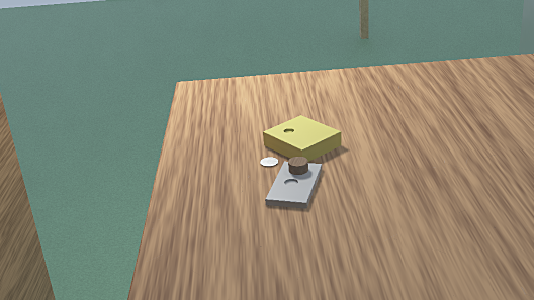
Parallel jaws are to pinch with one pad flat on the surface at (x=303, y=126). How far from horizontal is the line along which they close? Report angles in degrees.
90°
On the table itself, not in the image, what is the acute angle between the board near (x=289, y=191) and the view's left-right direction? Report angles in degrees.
75°
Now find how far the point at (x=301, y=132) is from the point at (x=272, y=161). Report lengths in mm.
60 mm
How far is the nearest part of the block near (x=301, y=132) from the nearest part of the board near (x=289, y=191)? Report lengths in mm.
9 mm
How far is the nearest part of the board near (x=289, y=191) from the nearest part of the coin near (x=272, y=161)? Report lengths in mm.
11 mm
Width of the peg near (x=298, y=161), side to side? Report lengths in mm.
25 mm
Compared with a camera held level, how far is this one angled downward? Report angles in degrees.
28°
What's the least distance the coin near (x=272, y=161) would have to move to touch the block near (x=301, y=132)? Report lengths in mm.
15 mm
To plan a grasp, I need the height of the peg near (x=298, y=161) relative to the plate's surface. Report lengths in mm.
13 mm
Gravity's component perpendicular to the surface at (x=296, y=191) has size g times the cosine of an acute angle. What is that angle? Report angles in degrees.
1°
